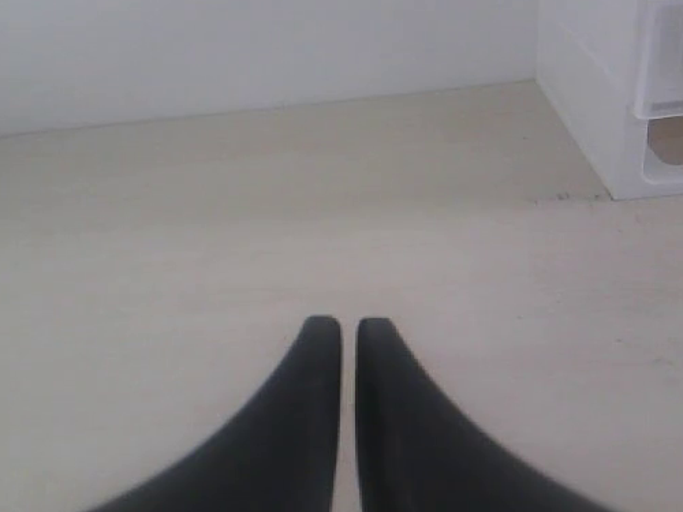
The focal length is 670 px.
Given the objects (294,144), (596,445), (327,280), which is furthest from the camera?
(294,144)

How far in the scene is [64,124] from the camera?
668mm

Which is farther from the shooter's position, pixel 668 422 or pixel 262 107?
pixel 262 107

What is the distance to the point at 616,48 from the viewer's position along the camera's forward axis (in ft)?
1.359

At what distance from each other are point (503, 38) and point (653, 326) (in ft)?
1.117

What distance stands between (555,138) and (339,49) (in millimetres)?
214

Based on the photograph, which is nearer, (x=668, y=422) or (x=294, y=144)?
(x=668, y=422)

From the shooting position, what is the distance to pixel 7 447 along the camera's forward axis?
357mm

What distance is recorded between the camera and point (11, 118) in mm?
664

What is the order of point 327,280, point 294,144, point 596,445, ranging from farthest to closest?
1. point 294,144
2. point 327,280
3. point 596,445

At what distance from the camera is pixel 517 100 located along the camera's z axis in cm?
59.4

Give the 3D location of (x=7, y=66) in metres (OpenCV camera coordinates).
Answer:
(-0.311, -0.178, 0.630)

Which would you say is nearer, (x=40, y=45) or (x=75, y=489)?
(x=75, y=489)

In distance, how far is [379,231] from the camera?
0.463 metres

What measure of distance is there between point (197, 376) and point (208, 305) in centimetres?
5.9

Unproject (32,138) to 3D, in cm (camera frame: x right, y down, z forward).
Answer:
(-30.8, -11.8, 67.6)

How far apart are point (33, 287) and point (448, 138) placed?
33.4 cm

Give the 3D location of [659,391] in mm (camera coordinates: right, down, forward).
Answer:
(151, 64, 325)

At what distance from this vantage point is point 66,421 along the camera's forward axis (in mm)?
366

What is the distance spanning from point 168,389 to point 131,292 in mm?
99

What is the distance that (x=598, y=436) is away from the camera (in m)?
0.310

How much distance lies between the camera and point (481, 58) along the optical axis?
61.4cm

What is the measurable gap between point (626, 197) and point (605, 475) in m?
0.220
